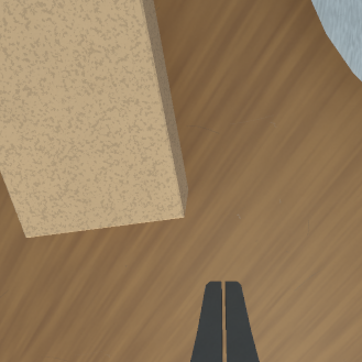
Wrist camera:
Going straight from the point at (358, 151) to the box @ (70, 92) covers 14.1 centimetres.
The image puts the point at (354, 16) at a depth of 14.8 centimetres.
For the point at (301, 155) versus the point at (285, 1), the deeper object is the point at (301, 155).
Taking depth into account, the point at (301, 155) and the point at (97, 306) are 15.3 centimetres apart.
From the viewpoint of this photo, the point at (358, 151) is 18.7 centimetres away.
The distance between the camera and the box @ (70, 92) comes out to 15.4 centimetres.
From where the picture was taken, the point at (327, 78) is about 17.5 centimetres away.
